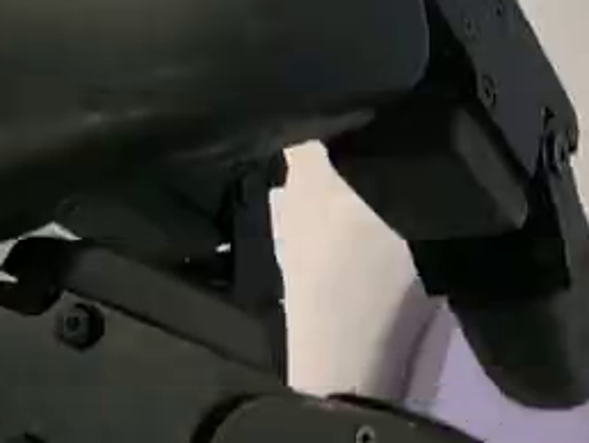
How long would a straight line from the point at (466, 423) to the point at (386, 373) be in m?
~0.047 metres

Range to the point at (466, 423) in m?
~0.321 metres

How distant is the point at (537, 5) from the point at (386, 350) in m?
~0.218 metres

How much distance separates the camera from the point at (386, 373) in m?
~0.296 metres

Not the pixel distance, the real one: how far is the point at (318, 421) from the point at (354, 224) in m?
~0.191 metres

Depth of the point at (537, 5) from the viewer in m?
~0.433 metres

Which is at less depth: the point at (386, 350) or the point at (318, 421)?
the point at (318, 421)

